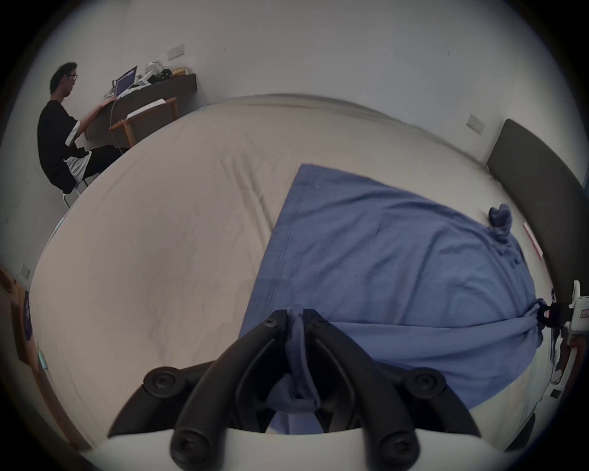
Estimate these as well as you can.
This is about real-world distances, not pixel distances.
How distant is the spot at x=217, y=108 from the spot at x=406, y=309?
roughly 1.035 m
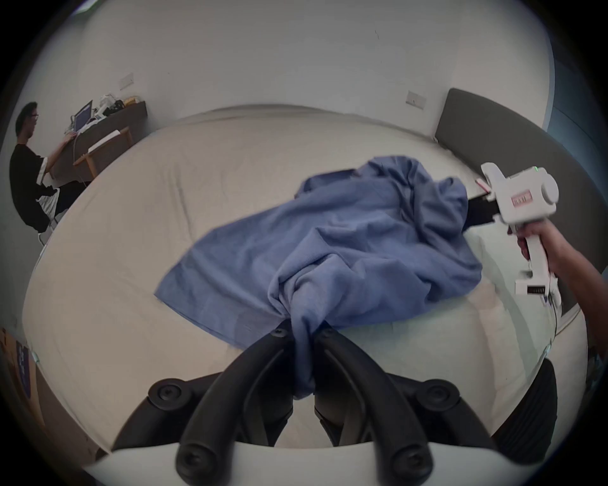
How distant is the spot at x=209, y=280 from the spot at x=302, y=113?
roughly 1.015 m
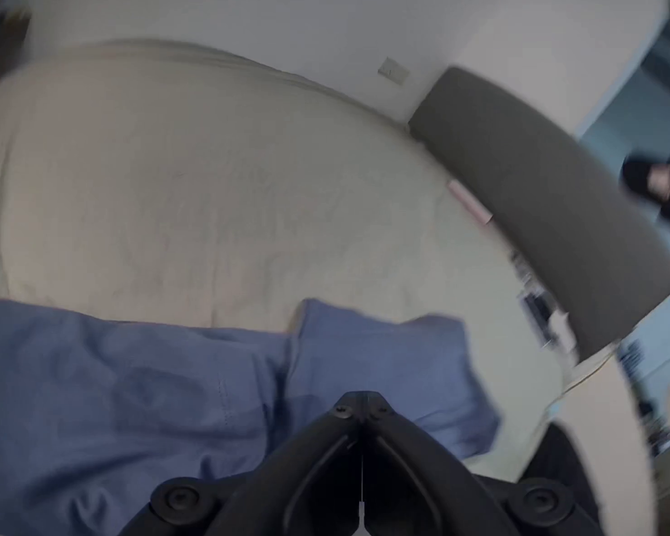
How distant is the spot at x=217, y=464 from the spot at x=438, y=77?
roughly 1.750 m
